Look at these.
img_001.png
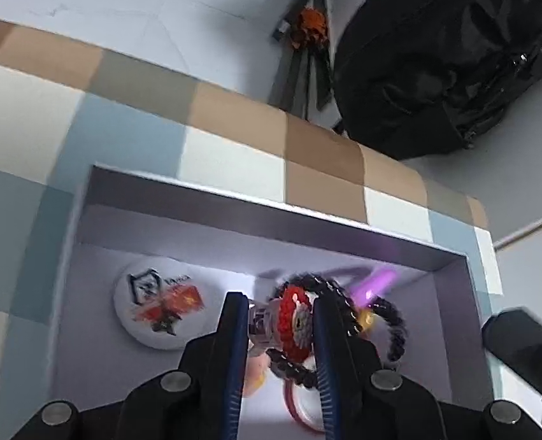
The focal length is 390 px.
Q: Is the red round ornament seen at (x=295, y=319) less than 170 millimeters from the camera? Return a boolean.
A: True
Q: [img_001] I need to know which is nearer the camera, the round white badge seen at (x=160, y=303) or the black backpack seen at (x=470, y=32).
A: The round white badge
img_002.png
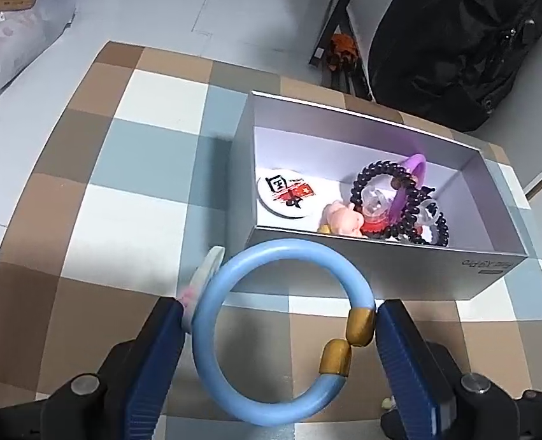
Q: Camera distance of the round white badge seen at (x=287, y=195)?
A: 254 millimeters
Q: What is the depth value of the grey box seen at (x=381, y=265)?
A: 197 millimeters
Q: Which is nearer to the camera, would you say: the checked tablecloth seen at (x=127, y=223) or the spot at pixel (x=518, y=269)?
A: The checked tablecloth seen at (x=127, y=223)
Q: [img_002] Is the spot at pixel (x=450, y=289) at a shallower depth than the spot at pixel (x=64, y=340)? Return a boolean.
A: False
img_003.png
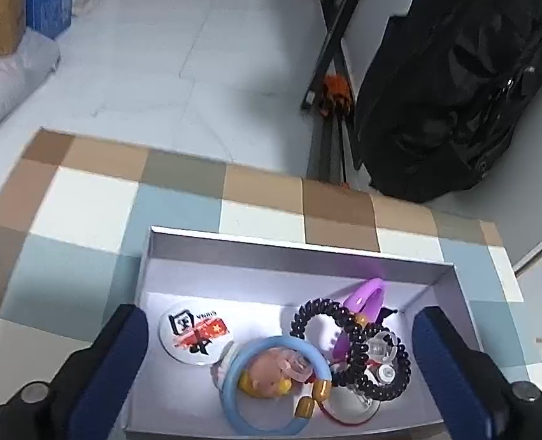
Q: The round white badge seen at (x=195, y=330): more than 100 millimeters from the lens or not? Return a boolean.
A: True
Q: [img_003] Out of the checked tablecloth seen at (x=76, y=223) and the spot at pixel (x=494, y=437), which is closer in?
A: The spot at pixel (x=494, y=437)
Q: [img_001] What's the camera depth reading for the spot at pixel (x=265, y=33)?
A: 1029 millimeters
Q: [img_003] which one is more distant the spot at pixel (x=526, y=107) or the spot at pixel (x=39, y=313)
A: The spot at pixel (x=526, y=107)
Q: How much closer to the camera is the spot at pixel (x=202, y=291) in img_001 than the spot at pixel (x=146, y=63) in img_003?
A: 934 millimeters
